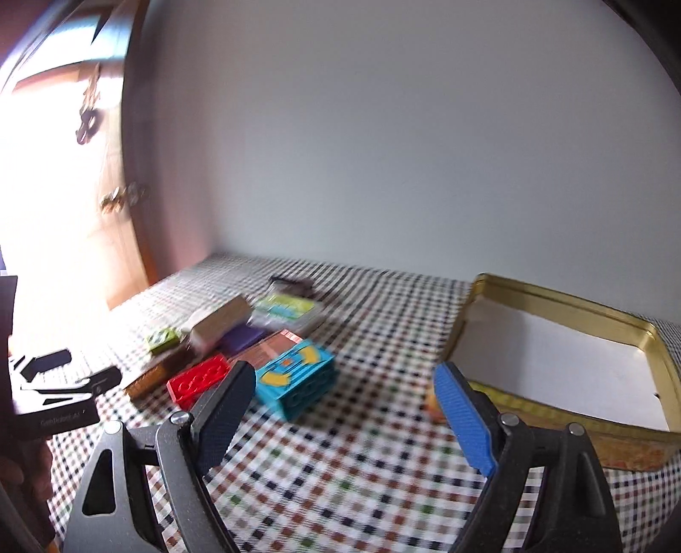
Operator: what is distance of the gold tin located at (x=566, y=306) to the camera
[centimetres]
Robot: Around 26.1cm
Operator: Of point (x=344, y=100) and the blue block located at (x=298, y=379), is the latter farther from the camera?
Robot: No
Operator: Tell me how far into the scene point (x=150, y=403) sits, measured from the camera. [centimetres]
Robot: Around 21.5cm
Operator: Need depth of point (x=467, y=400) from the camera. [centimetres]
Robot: Around 7.7cm
